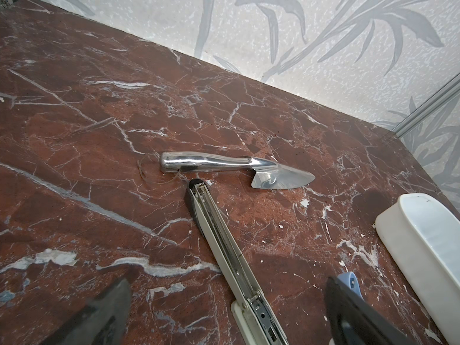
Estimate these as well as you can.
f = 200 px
Where in 3D space is the shiny metal trowel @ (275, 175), relative to the camera? Use the camera axes x right, y down, z forward and give the answer in centimeters.
Answer:
8.2, 0.1, 33.2
